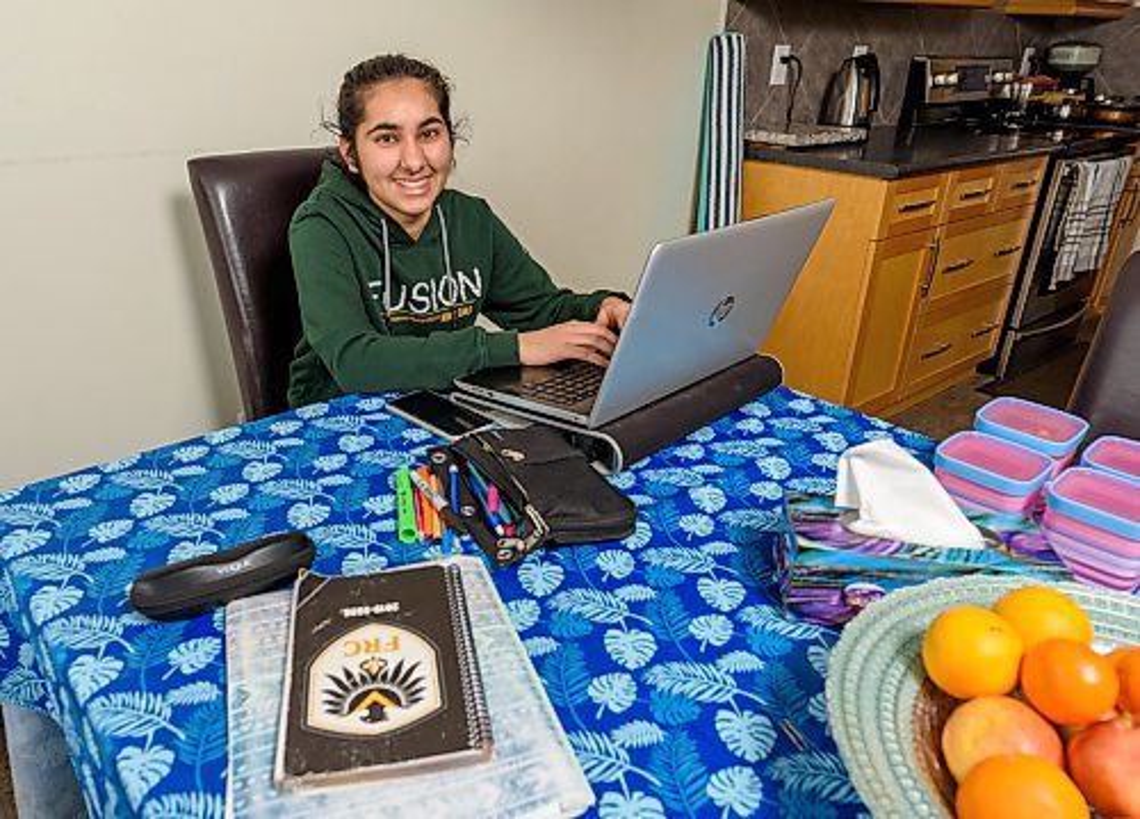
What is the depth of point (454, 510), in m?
0.891
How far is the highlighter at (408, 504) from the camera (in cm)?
86.4
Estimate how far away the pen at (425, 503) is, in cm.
85.8
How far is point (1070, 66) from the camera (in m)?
4.141
